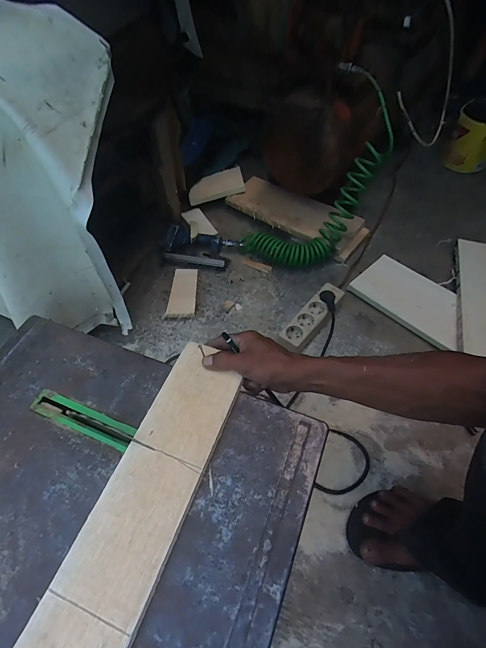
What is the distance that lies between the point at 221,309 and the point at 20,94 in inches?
20.72

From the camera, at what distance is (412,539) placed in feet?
1.672

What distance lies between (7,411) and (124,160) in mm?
700

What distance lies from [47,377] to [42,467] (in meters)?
0.127

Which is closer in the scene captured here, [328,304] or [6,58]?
[6,58]

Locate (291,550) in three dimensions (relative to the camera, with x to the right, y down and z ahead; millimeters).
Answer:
(51, 238, 348)

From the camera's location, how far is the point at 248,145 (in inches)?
43.94

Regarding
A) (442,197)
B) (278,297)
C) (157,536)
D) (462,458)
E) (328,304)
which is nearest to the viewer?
(157,536)

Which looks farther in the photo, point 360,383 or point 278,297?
point 278,297

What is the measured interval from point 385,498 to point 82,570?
45.5cm

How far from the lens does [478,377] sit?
1.215 feet

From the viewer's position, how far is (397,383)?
1.304 feet

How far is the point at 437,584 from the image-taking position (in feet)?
1.643

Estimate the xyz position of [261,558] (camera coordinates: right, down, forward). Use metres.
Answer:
(0.019, 0.245, 0.346)

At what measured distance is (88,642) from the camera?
30.2cm

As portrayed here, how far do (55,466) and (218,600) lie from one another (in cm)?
24.4

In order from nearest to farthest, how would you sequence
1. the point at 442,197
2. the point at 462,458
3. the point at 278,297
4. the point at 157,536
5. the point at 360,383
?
the point at 157,536, the point at 360,383, the point at 462,458, the point at 278,297, the point at 442,197

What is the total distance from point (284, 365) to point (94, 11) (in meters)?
0.786

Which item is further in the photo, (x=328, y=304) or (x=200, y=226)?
(x=200, y=226)

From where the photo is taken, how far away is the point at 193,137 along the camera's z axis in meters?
1.085

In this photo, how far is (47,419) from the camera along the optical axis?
0.445 metres

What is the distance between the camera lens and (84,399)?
0.458 m

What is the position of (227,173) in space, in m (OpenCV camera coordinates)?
(-0.048, -0.472, 1.037)
